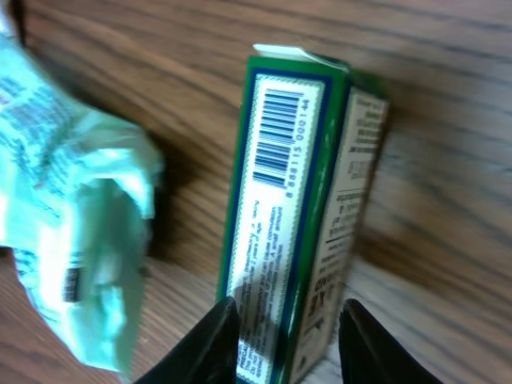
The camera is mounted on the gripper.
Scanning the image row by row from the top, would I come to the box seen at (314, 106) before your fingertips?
yes

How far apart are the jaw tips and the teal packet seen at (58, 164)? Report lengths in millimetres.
78

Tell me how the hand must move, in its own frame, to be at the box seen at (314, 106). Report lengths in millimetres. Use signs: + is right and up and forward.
(+6, +56, +9)

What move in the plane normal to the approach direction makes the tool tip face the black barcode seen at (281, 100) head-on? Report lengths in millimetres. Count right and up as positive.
(-2, +56)

